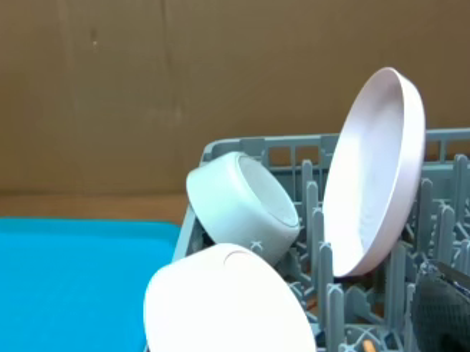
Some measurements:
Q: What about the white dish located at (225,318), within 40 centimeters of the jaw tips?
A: yes
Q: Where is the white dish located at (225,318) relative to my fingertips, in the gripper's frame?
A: right by 2.0 centimeters, down by 13.4 centimeters, forward by 11.1 centimeters
